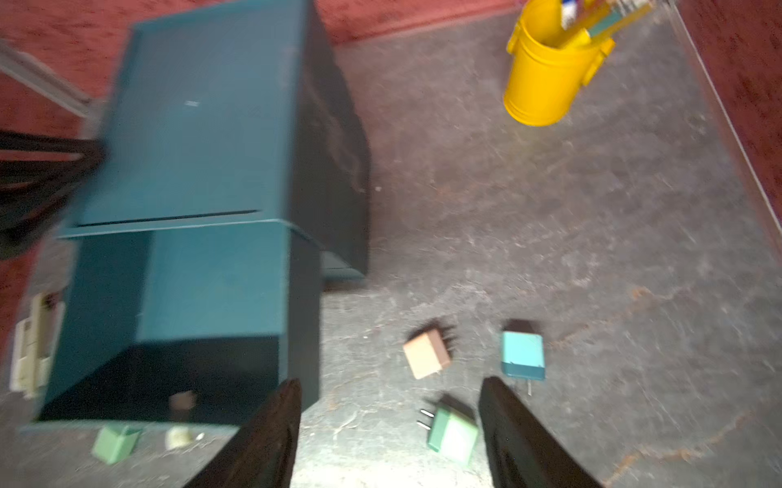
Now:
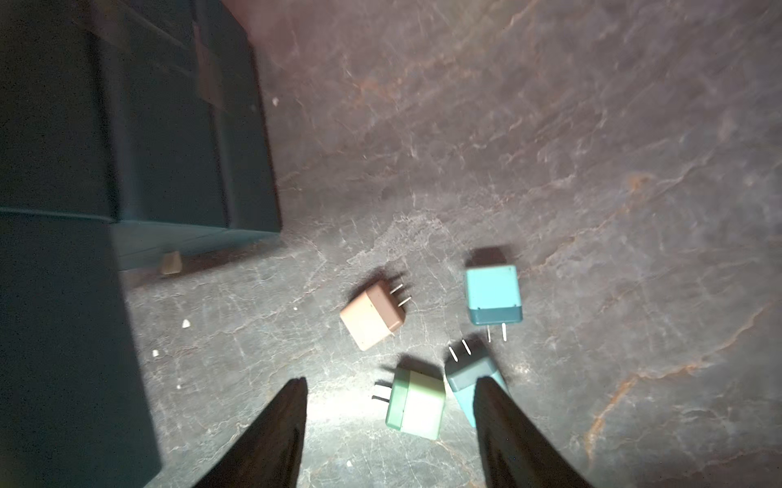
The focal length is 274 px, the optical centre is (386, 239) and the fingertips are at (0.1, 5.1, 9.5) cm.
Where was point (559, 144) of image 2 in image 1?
[578, 255]
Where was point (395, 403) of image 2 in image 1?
[436, 429]
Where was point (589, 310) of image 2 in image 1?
[599, 386]
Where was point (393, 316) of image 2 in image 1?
[445, 356]
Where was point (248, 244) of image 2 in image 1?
[339, 281]
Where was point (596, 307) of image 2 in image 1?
[605, 385]
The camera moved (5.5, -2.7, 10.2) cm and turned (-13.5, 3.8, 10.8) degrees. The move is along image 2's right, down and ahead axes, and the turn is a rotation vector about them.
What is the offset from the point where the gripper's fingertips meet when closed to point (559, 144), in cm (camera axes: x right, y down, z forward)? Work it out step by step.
In image 1: (578, 255)
Lens distortion: small, but non-square pixels can throw off triangulation
Estimated depth ≈ 24.5 cm
Right of the camera ≈ 15.5 cm
Down from the camera ≈ -7.9 cm
From the fingertips = (right, down, depth) - fingertips = (15.5, -7.9, 24.5) - (0.1, 5.1, 9.5) = (15.4, -13.0, 15.0) cm
Between the fingers? no
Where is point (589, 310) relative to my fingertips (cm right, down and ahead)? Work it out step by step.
In image 1: (599, 386)
Lens distortion: small, but non-square pixels can throw off triangulation
Estimated depth ≈ 23.8 cm
Right of the camera ≈ 17.7 cm
Down from the camera ≈ 5.8 cm
From the fingertips = (right, down, depth) - fingertips = (17.7, 5.8, 23.8) - (0.1, 5.1, 9.5) = (17.6, 0.7, 14.3) cm
Between the fingers? no
